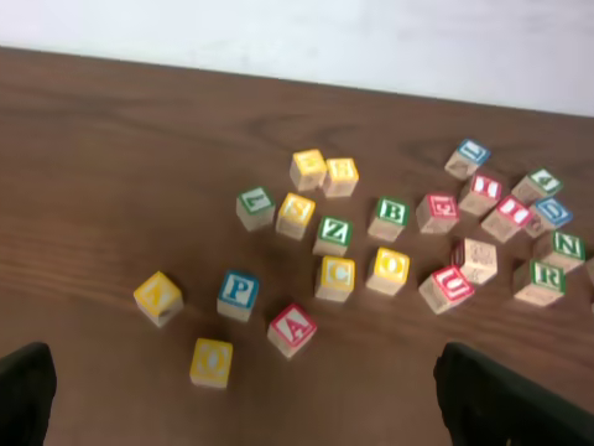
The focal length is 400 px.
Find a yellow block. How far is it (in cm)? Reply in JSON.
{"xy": [391, 266], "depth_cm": 37.3}
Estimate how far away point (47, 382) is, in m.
0.09
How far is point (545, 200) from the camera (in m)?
0.42
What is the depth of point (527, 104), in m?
0.55
